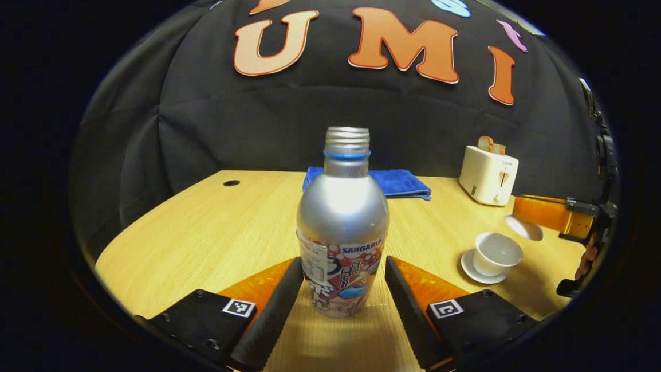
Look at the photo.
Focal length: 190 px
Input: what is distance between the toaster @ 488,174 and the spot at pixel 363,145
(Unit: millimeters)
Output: 452
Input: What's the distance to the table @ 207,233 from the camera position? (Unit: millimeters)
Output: 246
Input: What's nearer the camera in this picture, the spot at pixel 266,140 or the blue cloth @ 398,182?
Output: blue cloth @ 398,182
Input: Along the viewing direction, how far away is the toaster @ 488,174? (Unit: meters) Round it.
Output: 0.33
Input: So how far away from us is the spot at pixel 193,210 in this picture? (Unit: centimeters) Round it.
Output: 31
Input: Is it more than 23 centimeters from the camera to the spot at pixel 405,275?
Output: No.
